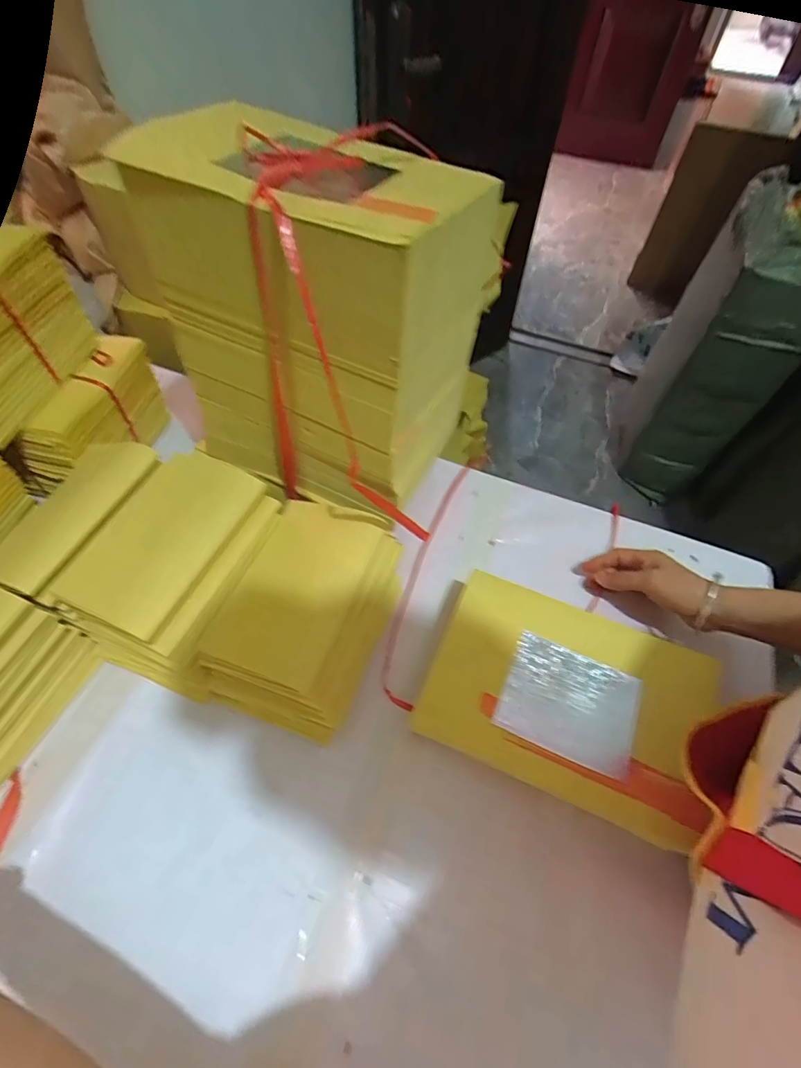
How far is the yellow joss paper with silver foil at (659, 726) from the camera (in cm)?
40.7
